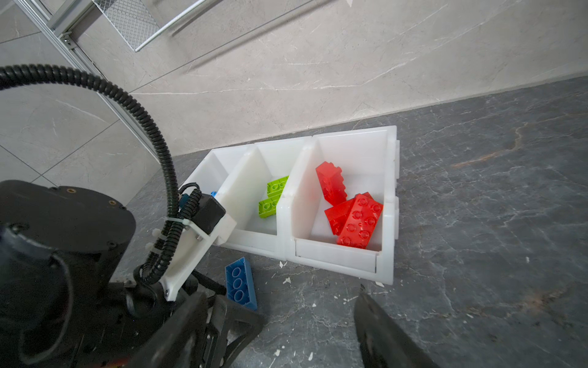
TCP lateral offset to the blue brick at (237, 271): Left by 6 cm
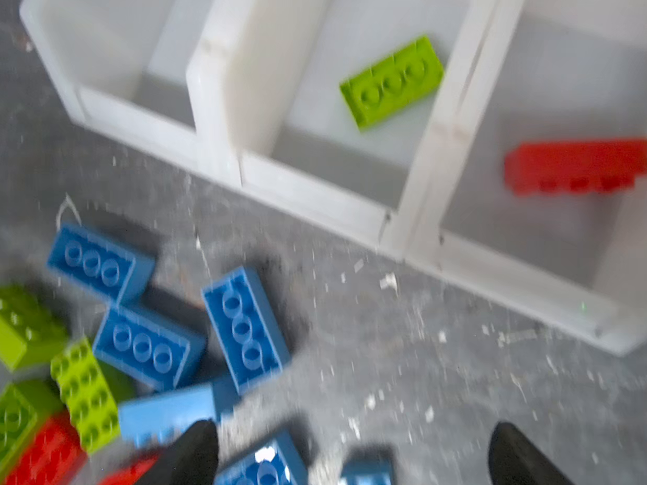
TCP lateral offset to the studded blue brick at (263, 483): Left by 5 cm
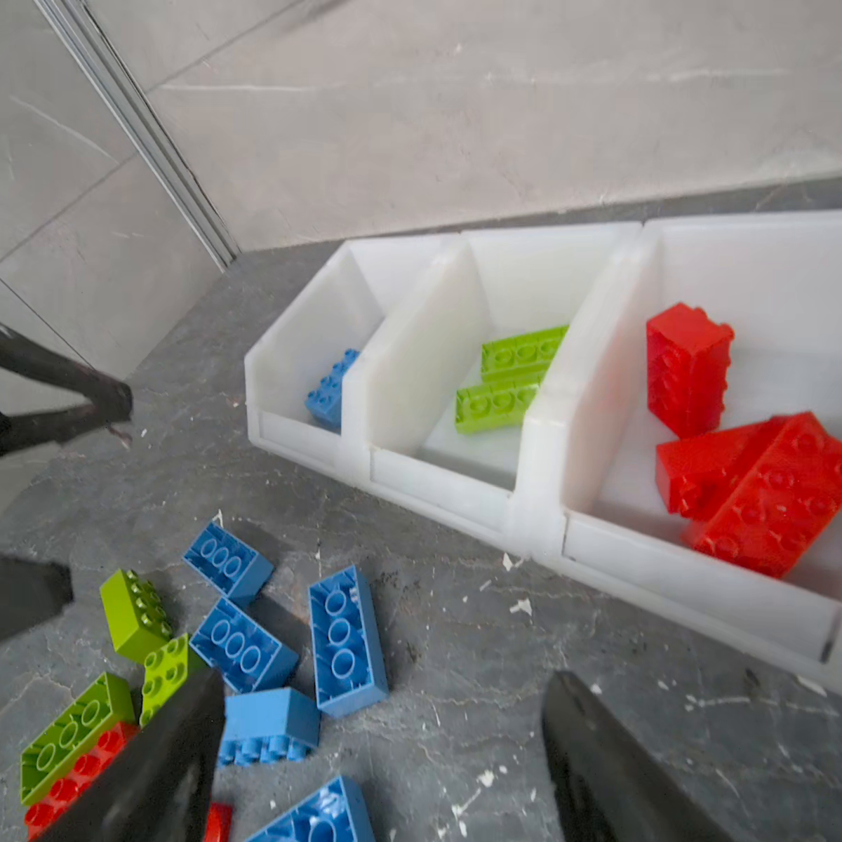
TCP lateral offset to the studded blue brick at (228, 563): Left by 10 cm
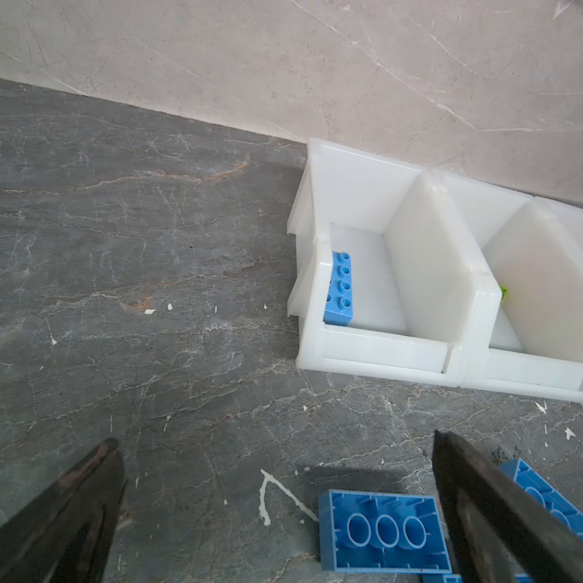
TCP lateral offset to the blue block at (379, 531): Right by 5 cm
